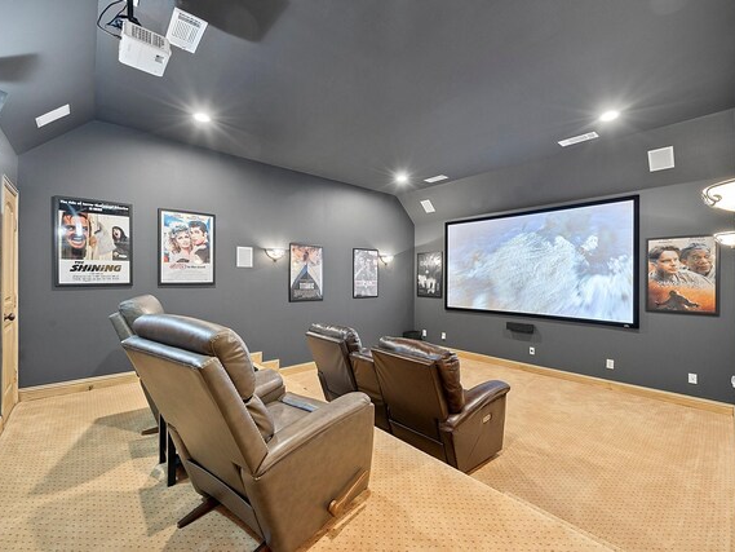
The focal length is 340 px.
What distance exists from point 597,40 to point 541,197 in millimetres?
3067

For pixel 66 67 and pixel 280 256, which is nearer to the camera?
pixel 66 67

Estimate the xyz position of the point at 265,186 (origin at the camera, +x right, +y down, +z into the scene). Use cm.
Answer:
(-148, -130, 500)

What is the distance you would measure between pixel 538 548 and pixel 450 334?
4984 mm

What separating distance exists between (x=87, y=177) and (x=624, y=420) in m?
6.20

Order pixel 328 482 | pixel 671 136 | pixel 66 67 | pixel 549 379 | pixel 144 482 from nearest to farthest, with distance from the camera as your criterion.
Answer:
pixel 328 482
pixel 144 482
pixel 66 67
pixel 671 136
pixel 549 379

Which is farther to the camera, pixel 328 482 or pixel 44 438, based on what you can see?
pixel 44 438

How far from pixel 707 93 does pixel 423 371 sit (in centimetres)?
344

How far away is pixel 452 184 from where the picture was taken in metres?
5.73

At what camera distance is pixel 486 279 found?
5877mm

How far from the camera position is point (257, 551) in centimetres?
153

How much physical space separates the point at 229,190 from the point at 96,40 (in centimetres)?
231

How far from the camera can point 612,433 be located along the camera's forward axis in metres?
3.21

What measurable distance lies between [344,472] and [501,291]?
4.73 metres

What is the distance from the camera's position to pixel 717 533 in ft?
6.37

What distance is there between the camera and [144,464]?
2.25 metres

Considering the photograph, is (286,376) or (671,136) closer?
(671,136)

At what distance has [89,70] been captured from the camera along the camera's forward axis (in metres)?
2.71

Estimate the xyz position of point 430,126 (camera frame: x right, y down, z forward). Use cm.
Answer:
(68, -160, 362)

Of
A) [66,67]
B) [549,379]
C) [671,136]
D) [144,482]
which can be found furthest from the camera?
[549,379]

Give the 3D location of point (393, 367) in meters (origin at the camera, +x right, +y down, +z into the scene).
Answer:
(0.19, 0.66, 2.44)

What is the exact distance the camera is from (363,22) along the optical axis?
6.99 ft

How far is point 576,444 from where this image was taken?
9.87 feet
